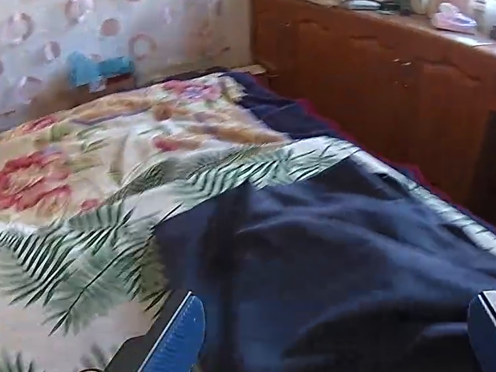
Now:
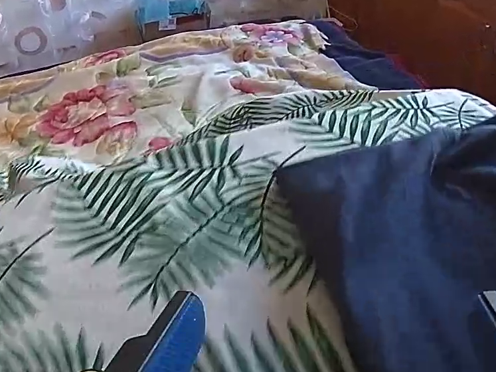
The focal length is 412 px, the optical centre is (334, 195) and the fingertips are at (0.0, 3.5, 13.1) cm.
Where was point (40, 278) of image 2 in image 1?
out of view
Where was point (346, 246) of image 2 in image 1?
[192, 282]
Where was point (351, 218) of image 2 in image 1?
[193, 263]
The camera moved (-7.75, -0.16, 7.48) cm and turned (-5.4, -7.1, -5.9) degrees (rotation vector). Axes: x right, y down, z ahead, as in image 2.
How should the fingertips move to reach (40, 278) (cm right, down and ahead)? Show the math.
In image 1: out of view, so can't triangulate
Depth by eye ≈ 20.1 cm
Right of the camera ≈ -18.0 cm
Down from the camera ≈ 5.1 cm
Offset = (right, down, depth) - fingertips = (-18.0, 5.1, 20.1) - (0.0, 3.5, 13.1) = (-18.0, 1.6, 7.0) cm
Between the fingers? no
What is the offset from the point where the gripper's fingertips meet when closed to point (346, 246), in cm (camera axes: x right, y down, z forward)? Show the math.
In image 1: (192, 282)
Lens distortion: too large to triangulate
Depth by eye ≈ 22.4 cm
Right of the camera = (x - centre x) · depth / focal length = (346 - 334) · 22.4 / 412 = 0.7 cm
Down from the camera = (y - centre y) · depth / focal length = (246 - 195) · 22.4 / 412 = 2.8 cm
Offset = (right, down, depth) - fingertips = (0.7, 2.8, 22.4) - (0.0, 3.5, 13.1) = (0.7, -0.7, 9.3) cm
Between the fingers? no
